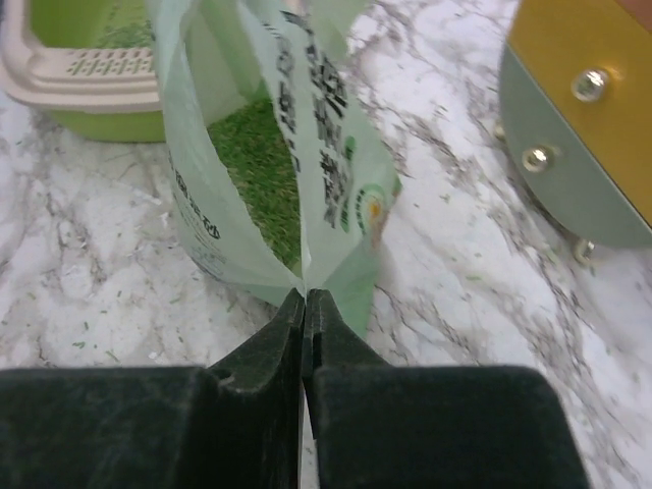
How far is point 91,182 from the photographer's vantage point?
406 mm

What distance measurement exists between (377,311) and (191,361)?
0.517ft

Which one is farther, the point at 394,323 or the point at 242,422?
the point at 394,323

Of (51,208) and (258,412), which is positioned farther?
(51,208)

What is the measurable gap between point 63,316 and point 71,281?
3.2 cm

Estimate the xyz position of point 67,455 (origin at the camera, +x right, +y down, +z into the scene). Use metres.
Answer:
(-0.020, 0.016, 0.030)

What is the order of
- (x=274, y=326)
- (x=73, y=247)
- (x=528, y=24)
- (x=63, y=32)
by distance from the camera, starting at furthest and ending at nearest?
(x=63, y=32), (x=73, y=247), (x=528, y=24), (x=274, y=326)

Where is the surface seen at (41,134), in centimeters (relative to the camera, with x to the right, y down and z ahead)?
(-31.6, -12.3, 43.7)

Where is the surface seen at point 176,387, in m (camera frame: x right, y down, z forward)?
(-0.013, 0.012, 0.033)

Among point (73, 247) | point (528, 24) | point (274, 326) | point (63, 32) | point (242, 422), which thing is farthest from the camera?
point (63, 32)

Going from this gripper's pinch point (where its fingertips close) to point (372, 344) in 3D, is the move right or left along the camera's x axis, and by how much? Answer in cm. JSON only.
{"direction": "right", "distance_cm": 4.3}

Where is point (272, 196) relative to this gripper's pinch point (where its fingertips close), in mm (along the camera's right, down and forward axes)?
(-44, -64, 217)

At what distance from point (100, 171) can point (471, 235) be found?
0.377 m

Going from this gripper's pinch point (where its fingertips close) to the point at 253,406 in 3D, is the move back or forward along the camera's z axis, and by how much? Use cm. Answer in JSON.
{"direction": "back", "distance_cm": 10.3}

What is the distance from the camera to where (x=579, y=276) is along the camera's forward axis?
35.2 centimetres

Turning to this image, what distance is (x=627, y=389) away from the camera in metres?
0.308

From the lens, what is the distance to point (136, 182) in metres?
0.404

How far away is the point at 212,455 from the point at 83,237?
1.339ft

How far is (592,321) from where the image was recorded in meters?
0.333

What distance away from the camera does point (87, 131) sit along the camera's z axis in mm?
414

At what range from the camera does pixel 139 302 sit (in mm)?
345

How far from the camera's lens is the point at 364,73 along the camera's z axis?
1.558 feet

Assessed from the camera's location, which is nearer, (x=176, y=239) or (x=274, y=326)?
(x=274, y=326)

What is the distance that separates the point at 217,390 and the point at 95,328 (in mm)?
357

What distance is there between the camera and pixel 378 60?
485mm

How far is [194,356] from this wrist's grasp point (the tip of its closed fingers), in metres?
0.214

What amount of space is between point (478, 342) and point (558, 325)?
0.071 metres
